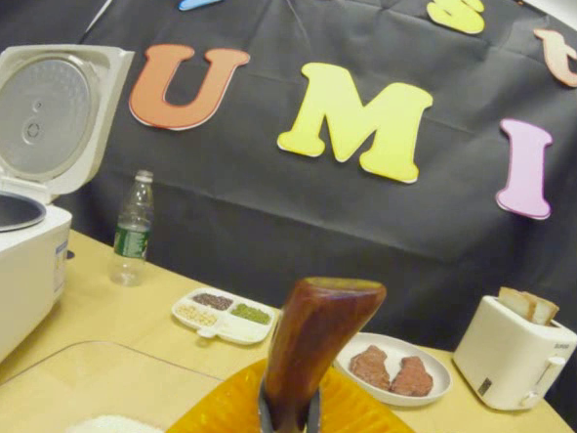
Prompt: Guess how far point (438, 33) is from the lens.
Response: around 728 millimetres

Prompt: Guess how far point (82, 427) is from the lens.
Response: around 154 millimetres

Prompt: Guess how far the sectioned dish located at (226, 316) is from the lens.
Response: around 484 millimetres

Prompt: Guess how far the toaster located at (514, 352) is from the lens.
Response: around 333 millimetres

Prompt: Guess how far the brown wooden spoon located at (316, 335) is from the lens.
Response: around 91 millimetres

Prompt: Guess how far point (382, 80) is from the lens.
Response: around 763 millimetres

